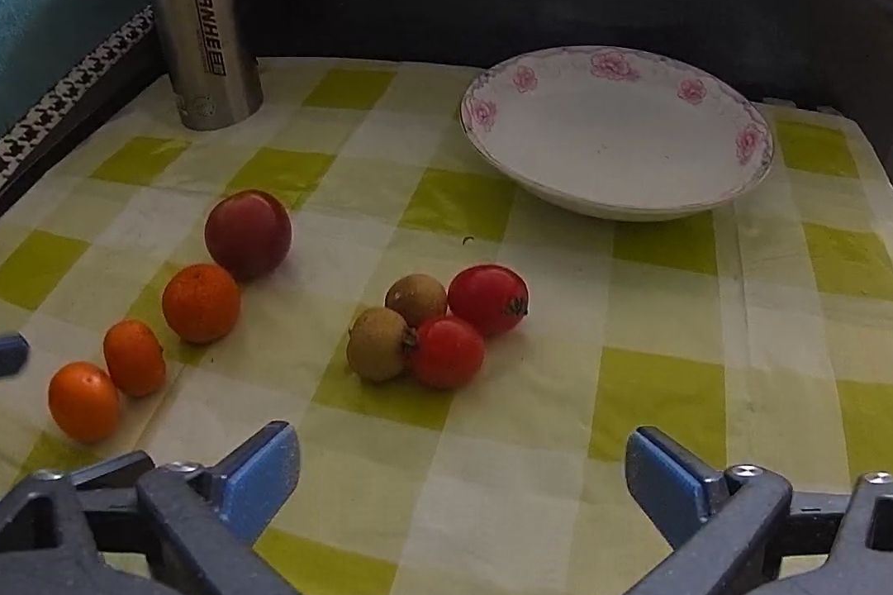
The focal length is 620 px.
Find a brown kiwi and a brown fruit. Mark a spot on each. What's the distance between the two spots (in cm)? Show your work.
Brown kiwi: at (379, 334), depth ~ 24.3 cm
Brown fruit: at (415, 296), depth ~ 25.9 cm
Difference across the image ~ 2.0 cm
Depth difference = 25.9 - 24.3 = 1.6 cm
Straight-line distance = sqrt(difference across the image**2 + depth difference**2) = sqrt(2.0**2 + 1.6**2) = 2.6 cm
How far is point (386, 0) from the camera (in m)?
0.43
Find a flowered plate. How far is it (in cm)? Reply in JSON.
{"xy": [609, 132], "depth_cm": 37.0}
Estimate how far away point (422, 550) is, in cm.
20.0
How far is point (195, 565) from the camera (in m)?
0.06
